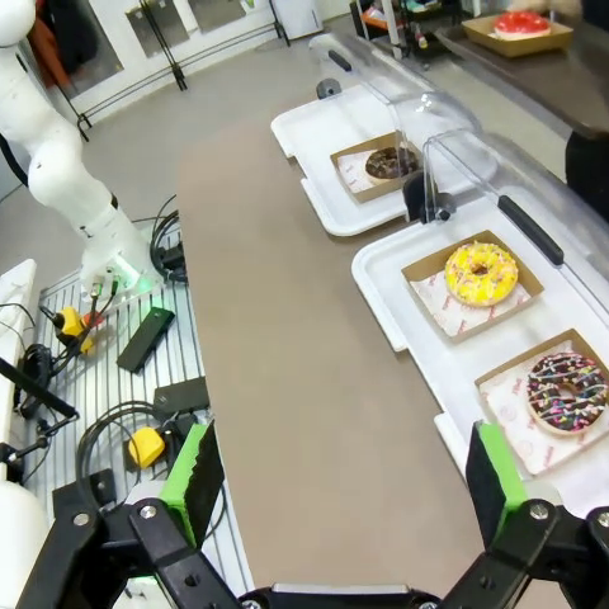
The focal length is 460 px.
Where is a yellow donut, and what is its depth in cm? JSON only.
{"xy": [481, 272], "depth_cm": 58.3}
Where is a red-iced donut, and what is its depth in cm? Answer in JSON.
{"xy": [518, 24], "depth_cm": 49.4}
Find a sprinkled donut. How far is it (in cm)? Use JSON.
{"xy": [566, 415], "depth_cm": 42.3}
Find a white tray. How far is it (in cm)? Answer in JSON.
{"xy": [451, 367], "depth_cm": 52.8}
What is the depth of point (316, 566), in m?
0.444
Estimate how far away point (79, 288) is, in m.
1.090
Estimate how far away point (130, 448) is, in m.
0.719
